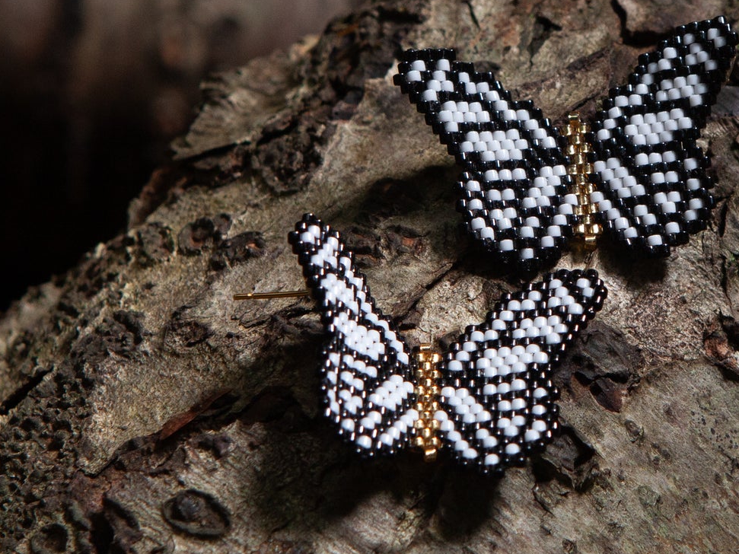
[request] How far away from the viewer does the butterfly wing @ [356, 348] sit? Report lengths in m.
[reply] Looks like 0.151 metres.
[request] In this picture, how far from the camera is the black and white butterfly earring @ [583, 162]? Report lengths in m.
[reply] About 0.167 metres.
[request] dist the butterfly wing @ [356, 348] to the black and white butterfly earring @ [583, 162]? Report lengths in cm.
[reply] About 3.4 centimetres.
